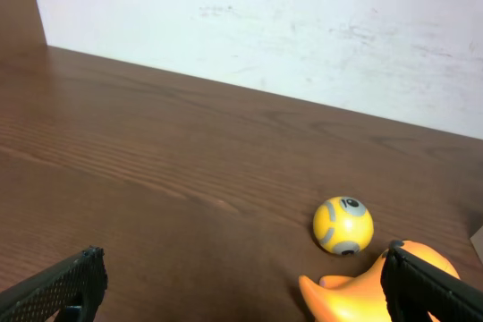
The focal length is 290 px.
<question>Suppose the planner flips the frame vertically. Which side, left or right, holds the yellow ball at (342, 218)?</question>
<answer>Right</answer>
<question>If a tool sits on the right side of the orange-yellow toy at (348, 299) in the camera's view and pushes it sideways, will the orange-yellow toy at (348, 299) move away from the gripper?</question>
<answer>No</answer>
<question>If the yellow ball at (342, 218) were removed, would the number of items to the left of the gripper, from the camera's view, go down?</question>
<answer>No</answer>
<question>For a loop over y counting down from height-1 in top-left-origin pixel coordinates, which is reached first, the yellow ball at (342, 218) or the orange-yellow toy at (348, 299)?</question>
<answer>The orange-yellow toy</answer>
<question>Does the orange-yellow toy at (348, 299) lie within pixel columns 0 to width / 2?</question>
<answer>No</answer>
